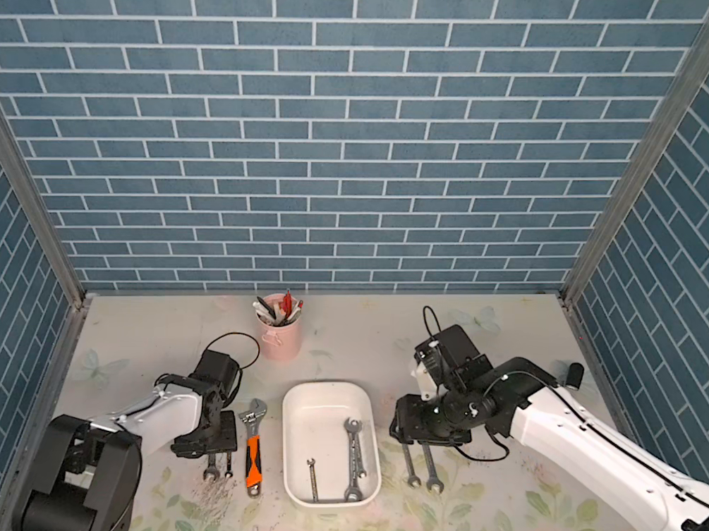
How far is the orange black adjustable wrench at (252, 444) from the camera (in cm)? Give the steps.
Opposite edges: (249, 492), (254, 397)
Physical size ≈ 18.6 cm
Size in pixels = sqrt((254 - 249)^2 + (492 - 397)^2) = 95 px
Focal length ≈ 520 px
Distance = focal length * physical size / size in pixels = 520 * 18.6 / 95 = 101.8 cm
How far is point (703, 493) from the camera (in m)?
0.452
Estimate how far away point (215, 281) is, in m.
1.243
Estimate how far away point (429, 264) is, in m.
1.202
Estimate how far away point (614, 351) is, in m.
1.120
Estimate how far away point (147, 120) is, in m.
0.939
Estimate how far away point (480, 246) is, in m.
1.167
